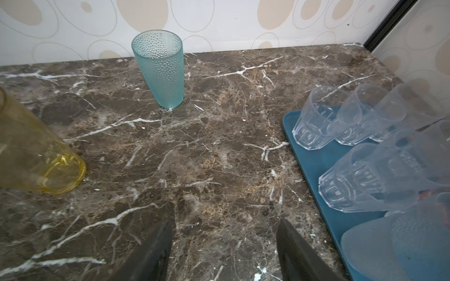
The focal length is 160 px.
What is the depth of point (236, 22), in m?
0.433
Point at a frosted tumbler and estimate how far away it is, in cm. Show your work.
Pixel: (157, 46)
Edges: (143, 75), (183, 60)
Size in the image = sqrt((183 - 143)^2 + (75 - 60)^2) = 43 px
Actual size: about 7.2 cm
Depth = focal length * actual size / size in the image = 160 * 7.2 / 43 = 26.8 cm
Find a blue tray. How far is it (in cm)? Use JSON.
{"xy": [314, 161], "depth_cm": 30.8}
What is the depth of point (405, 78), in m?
0.533
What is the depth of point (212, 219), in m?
0.245
